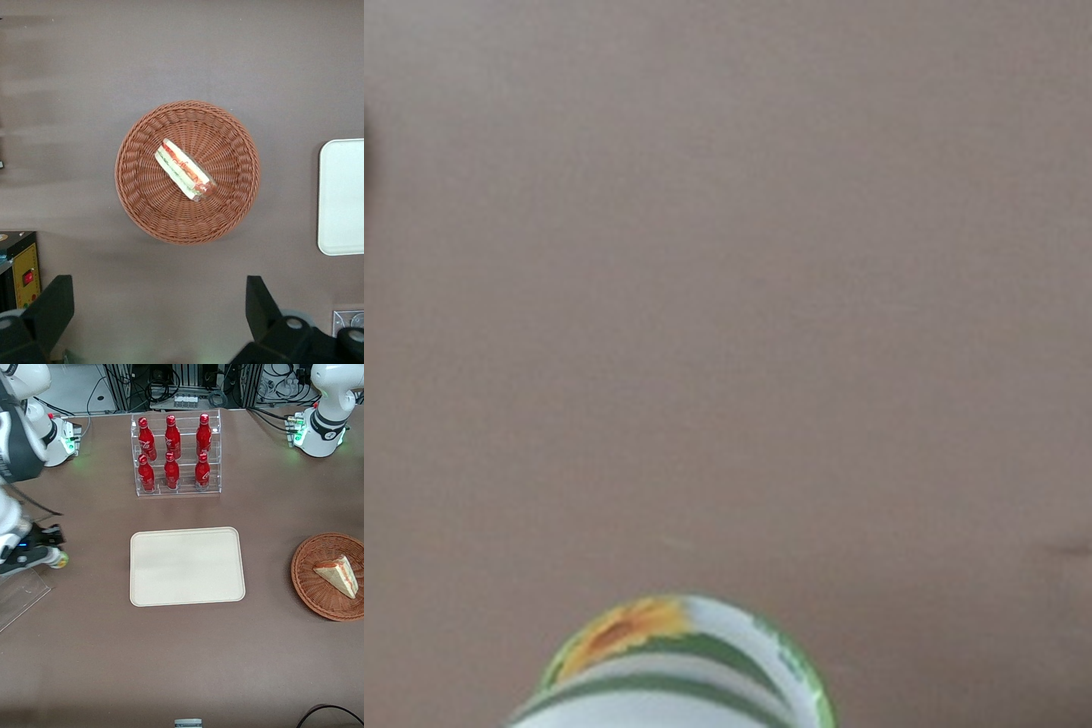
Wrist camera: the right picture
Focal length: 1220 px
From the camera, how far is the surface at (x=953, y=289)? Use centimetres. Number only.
40.2

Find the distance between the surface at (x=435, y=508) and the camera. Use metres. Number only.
0.414

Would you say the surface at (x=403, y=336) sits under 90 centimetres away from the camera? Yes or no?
Yes.

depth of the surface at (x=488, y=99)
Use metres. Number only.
0.404

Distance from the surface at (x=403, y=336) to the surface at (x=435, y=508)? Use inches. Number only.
2.3

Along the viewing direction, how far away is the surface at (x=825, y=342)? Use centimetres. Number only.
40.5

